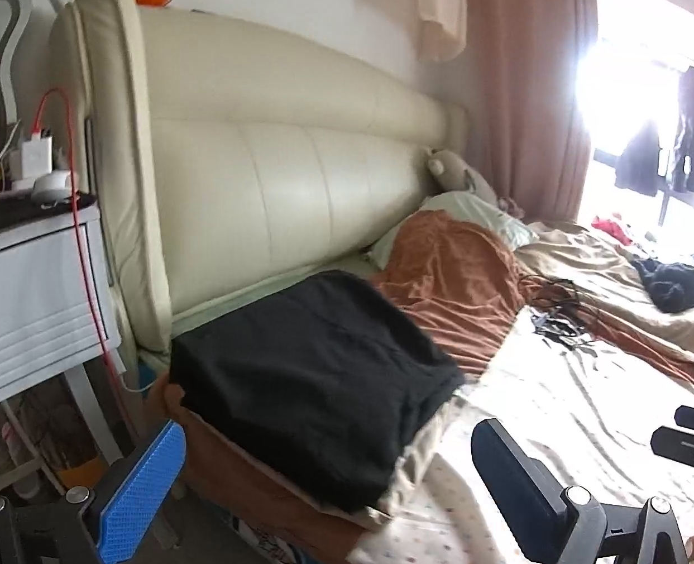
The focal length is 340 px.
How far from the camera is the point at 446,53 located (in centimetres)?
137.6

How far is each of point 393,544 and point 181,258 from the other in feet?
1.874

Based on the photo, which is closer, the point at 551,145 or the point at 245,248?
the point at 245,248

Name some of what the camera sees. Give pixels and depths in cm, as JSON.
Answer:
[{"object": "folded black garment", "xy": [317, 380], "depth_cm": 40.1}]

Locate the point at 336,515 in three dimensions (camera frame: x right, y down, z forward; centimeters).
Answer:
(-0.7, 25.9, 31.9)

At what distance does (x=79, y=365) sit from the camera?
0.975ft

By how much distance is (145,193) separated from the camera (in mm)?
434

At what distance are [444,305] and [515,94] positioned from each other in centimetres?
136.0

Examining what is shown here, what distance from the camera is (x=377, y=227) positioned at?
1.135m

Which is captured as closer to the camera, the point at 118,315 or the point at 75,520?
the point at 75,520

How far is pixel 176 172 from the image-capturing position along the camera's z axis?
0.539 m

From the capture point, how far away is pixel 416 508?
327 mm

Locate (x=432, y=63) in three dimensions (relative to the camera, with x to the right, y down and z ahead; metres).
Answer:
(0.475, -1.194, 1.547)

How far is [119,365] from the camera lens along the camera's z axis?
448 millimetres

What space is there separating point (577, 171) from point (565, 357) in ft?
3.829

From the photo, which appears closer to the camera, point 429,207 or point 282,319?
point 282,319

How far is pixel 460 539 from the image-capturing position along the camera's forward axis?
288mm

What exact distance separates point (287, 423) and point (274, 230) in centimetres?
51.8
